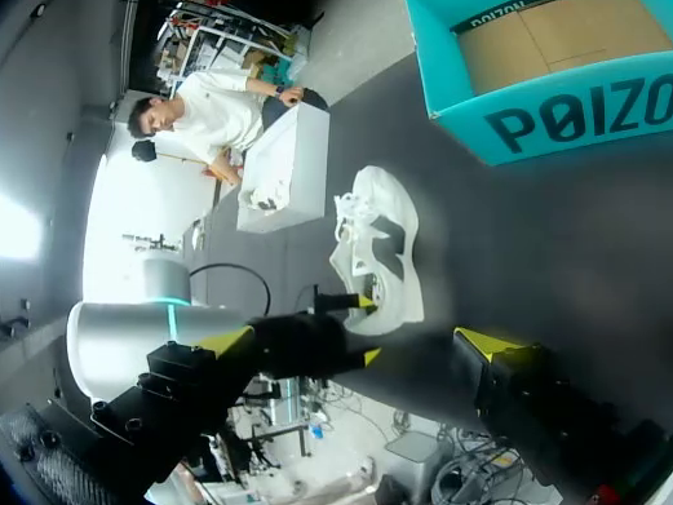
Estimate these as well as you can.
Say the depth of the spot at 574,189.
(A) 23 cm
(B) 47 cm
A
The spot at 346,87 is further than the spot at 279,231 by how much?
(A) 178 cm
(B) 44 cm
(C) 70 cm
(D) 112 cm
D
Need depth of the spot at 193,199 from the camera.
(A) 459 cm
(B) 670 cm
A
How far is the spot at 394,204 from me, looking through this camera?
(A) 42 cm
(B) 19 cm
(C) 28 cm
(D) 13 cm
A
